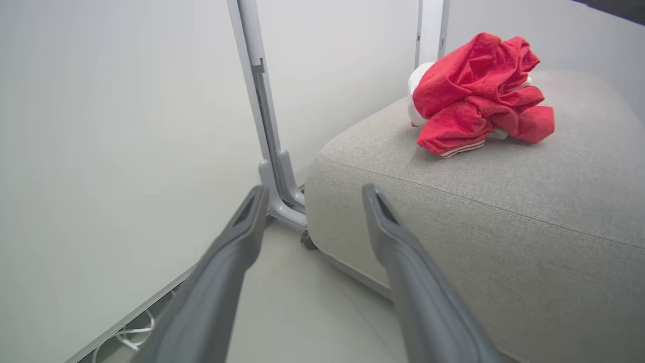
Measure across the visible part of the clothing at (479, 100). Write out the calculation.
True size ≈ 14.2 cm
Opposite edges: (470, 40), (485, 140)
Size in the image = √((485 − 470)² + (140 − 40)²) = 101 px
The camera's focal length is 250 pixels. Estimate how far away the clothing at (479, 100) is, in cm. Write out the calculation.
Distance = focal length × true size ÷ size in the image = 250 × 14.2 ÷ 101 = 35.1 cm
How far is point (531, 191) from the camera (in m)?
0.293
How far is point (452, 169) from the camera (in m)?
0.351
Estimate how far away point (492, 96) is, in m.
0.321
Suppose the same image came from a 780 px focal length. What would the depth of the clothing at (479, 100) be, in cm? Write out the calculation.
Distance = focal length × true size ÷ size in the image = 780 × 14.2 ÷ 101 = 109.7 cm
